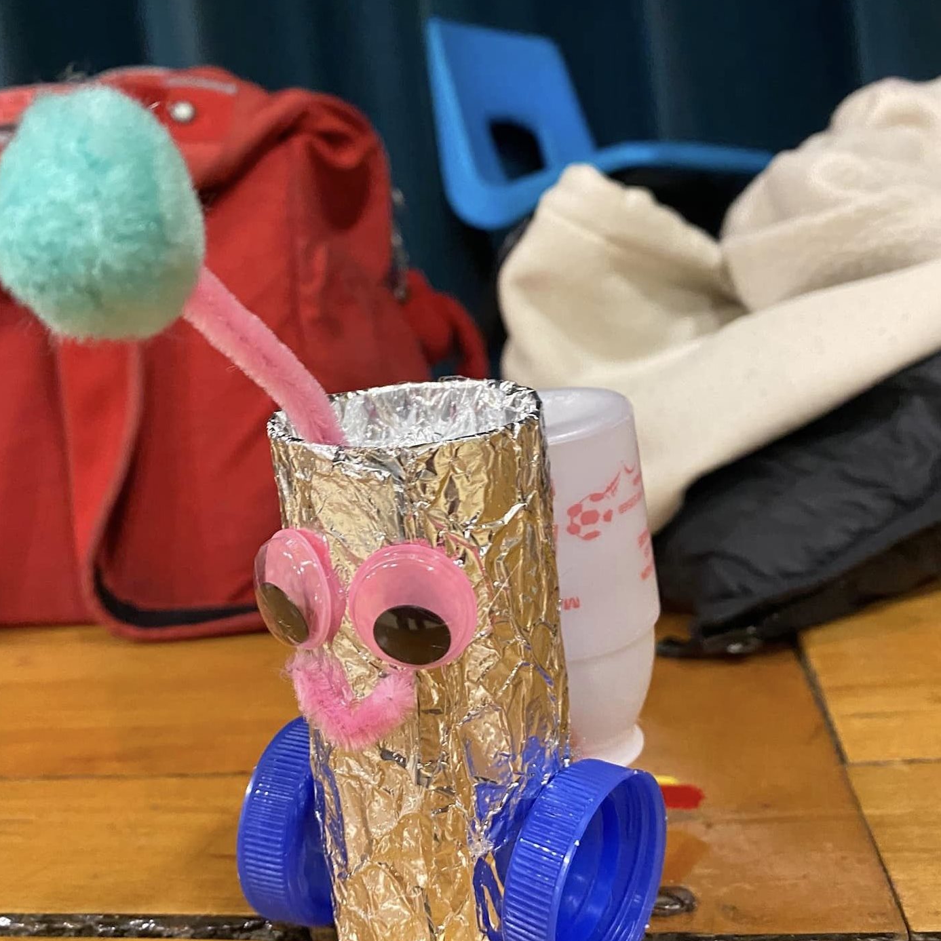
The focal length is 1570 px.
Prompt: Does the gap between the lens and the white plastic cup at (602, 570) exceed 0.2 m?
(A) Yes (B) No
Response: A

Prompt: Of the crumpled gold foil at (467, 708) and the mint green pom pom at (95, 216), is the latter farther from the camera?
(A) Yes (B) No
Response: B

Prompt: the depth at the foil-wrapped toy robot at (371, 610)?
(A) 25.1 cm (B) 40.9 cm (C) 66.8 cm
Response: A

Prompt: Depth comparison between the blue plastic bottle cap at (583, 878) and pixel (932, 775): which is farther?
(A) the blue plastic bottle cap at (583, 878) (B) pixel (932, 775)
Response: B

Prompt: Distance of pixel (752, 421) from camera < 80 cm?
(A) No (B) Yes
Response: B

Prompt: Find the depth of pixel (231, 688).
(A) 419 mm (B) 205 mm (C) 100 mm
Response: A

